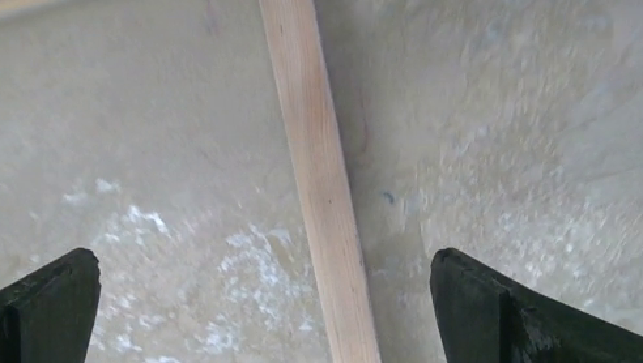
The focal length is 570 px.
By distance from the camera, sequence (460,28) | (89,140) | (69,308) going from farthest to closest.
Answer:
(89,140) > (460,28) > (69,308)

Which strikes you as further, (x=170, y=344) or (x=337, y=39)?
(x=170, y=344)

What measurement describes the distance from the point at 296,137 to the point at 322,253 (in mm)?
51

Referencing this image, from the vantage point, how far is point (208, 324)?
257mm

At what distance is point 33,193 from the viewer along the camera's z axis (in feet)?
0.829

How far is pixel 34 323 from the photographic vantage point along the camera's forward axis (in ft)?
0.337

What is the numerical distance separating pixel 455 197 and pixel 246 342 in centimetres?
11.3

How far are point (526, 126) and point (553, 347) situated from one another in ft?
0.493

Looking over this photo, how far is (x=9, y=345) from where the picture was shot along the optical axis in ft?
0.306

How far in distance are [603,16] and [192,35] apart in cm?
15.5

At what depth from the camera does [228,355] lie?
25.9 centimetres

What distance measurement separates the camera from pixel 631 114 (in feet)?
0.725

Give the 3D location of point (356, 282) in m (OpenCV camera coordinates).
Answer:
(0.014, 0.044, 0.245)

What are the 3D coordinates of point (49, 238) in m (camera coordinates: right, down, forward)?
(-0.129, 0.027, 0.257)

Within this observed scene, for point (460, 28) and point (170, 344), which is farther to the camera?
point (170, 344)

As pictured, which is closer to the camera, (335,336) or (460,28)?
(460,28)

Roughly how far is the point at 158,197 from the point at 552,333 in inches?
7.49

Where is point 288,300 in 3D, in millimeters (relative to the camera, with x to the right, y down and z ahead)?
(-15, 53, 250)

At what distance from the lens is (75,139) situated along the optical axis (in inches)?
9.66

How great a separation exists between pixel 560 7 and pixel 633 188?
7.4cm

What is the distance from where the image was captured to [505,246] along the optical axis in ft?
0.772

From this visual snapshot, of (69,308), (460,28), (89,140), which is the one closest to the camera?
(69,308)

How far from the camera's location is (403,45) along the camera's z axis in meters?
0.224
